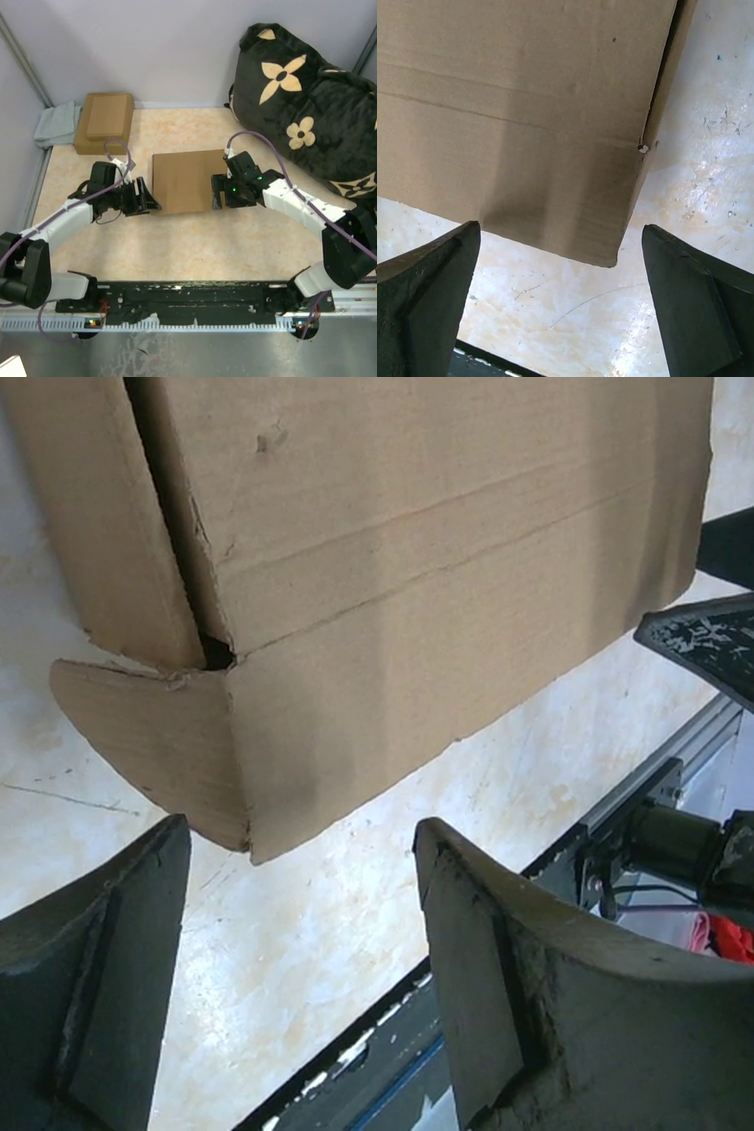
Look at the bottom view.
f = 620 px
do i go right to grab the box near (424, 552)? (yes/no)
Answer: Yes.
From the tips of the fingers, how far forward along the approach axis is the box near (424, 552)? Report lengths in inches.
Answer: About 2.1 inches.
